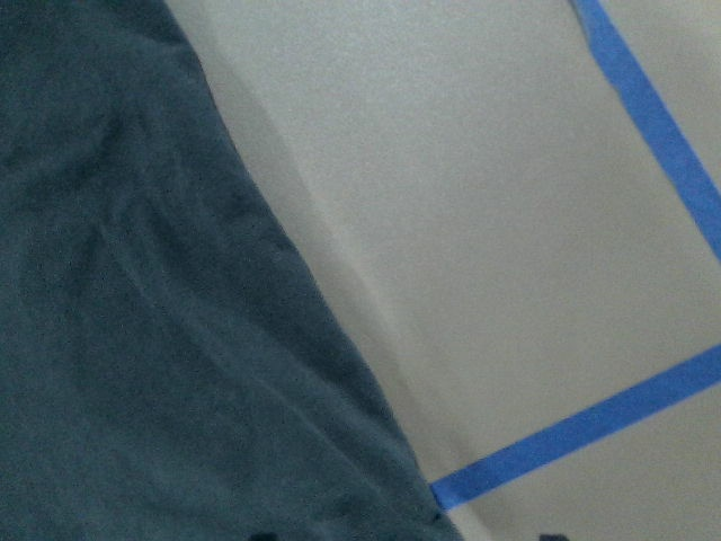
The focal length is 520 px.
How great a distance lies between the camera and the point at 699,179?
155mm

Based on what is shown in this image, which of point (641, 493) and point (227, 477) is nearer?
point (641, 493)

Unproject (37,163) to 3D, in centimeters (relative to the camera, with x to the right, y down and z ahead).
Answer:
(-12.1, -3.9, 19.4)

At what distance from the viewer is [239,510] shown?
176 mm

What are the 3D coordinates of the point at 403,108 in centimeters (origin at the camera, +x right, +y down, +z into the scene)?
(1.4, -5.3, 17.2)

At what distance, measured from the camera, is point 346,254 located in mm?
175

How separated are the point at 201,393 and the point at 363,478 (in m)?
0.063

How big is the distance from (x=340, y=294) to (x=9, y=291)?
0.416ft

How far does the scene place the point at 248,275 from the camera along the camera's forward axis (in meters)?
0.177

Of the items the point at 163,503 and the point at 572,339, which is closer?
the point at 572,339

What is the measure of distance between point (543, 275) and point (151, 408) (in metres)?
0.141

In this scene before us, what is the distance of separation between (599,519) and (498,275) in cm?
8.0

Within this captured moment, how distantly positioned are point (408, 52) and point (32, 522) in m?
0.218

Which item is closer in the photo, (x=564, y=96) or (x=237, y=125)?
(x=564, y=96)

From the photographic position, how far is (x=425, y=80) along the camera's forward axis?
0.562 ft

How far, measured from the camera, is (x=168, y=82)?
0.605 feet

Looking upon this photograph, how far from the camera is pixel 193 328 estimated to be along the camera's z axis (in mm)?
180

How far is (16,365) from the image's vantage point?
19.5 centimetres

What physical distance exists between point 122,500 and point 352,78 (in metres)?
0.169

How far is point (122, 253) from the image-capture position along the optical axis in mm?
187

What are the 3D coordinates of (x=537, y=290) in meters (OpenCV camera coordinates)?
(0.055, 0.007, 0.163)
